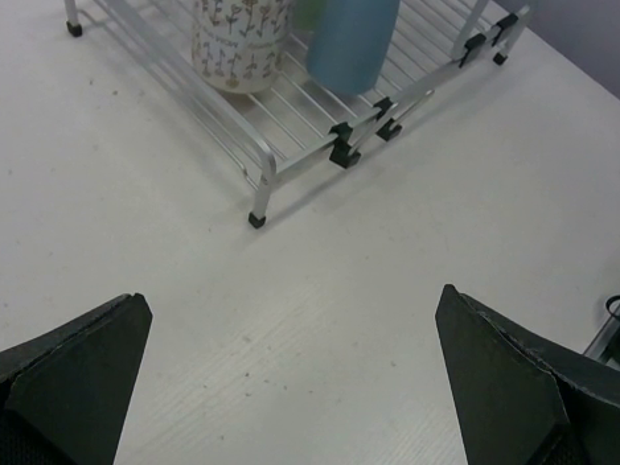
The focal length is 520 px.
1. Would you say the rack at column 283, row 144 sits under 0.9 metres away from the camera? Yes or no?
Yes.
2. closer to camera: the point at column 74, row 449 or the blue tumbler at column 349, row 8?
The point at column 74, row 449 sits closer.
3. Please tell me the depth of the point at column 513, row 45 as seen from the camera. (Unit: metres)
0.659 metres.
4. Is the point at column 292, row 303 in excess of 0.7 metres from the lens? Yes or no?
No.
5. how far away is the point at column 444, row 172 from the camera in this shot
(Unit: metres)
It's roughly 0.558 metres from the lens.
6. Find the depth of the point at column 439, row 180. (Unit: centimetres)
The camera is 55.1 centimetres from the point at column 439, row 180.
